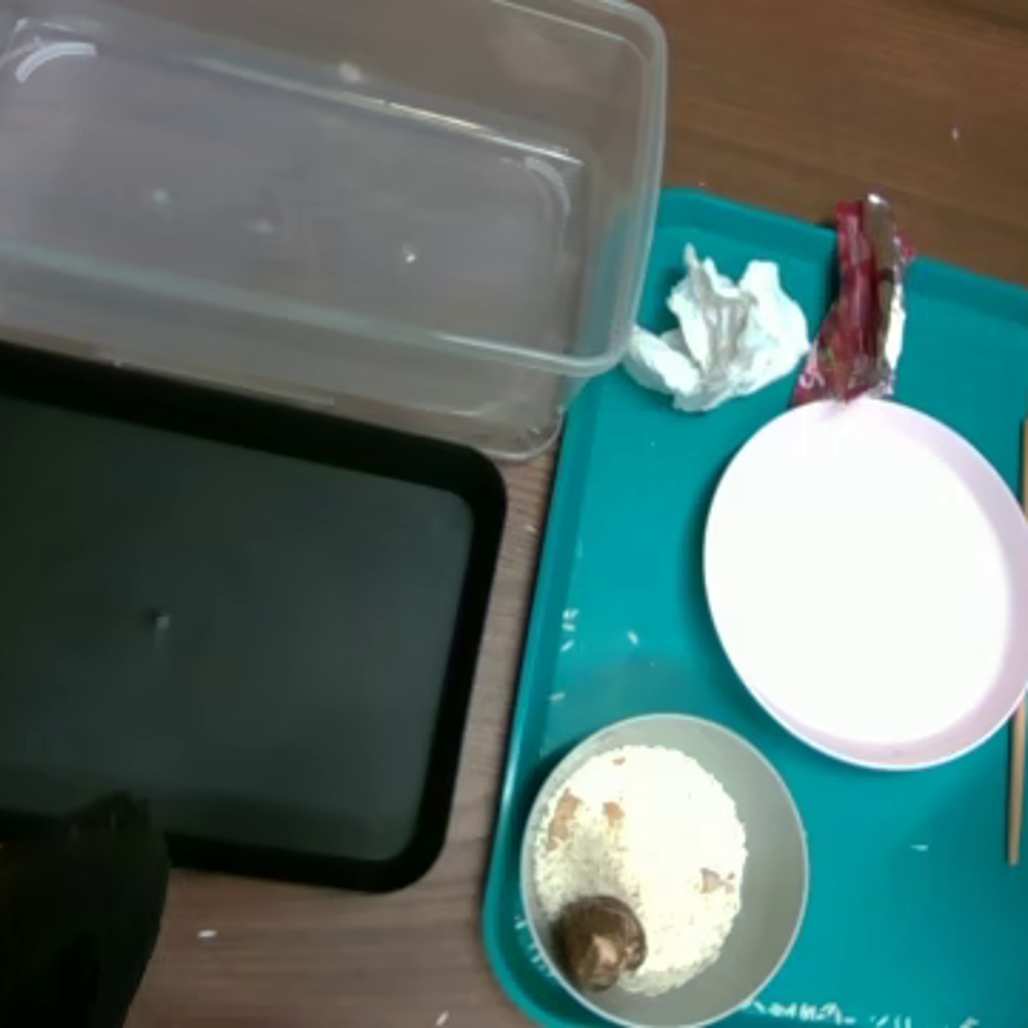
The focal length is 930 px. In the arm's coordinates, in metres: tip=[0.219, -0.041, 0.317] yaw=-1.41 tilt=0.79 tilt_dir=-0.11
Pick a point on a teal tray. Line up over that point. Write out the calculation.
Teal tray: at (923, 955)
Spot straight below the gripper: (407, 807)
Error right in the image ≈ 0.240 m
Error up in the image ≈ -0.063 m
Image right, in the arm's axes = (cos(yaw), sin(yaw)) = (cos(-1.41), sin(-1.41)) = (0.160, -0.987)
Image up, in the arm's axes = (-sin(yaw), cos(yaw)) = (0.987, 0.160)
Move = error right × image right + error up × image up = 0.240 × (0.160, -0.987) + (-0.063) × (0.987, 0.160) = (-0.024, -0.247) m
New position = tip + move = (0.219, -0.041) + (-0.024, -0.247) = (0.195, -0.288) m
Length of the move = √((-0.024)² + (-0.247)²) = 0.248 m
Lined up before moving (within 0.02 m)? 0.248 ≥ 0.02, so no
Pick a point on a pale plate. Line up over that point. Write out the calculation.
Pale plate: at (872, 558)
Spot straight below the gripper: (407, 807)
Error right in the image ≈ 0.225 m
Error up in the image ≈ 0.126 m
Image right, in the arm's axes = (cos(yaw), sin(yaw)) = (cos(-1.41), sin(-1.41)) = (0.160, -0.987)
Image up, in the arm's axes = (-sin(yaw), cos(yaw)) = (0.987, 0.160)
Move = error right × image right + error up × image up = 0.225 × (0.160, -0.987) + 0.126 × (0.987, 0.160) = (0.160, -0.202) m
New position = tip + move = (0.219, -0.041) + (0.160, -0.202) = (0.379, -0.243) m
Length of the move = √(0.160² + (-0.202)²) = 0.258 m
Lined up before moving (within 0.02 m)? 0.258 ≥ 0.02, so no
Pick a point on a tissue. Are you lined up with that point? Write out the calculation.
Tissue: at (738, 344)
Spot straight below the gripper: (407, 807)
Error right in the image ≈ 0.141 m
Error up in the image ≈ 0.220 m
Image right, in the arm's axes = (cos(yaw), sin(yaw)) = (cos(-1.41), sin(-1.41)) = (0.160, -0.987)
Image up, in the arm's axes = (-sin(yaw), cos(yaw)) = (0.987, 0.160)
Move = error right × image right + error up × image up = 0.141 × (0.160, -0.987) + 0.220 × (0.987, 0.160) = (0.240, -0.104) m
New position = tip + move = (0.219, -0.041) + (0.240, -0.104) = (0.459, -0.145) m
Length of the move = √(0.240² + (-0.104)²) = 0.262 m
Lined up (within 0.02 m)? 0.262 ≥ 0.02, so no
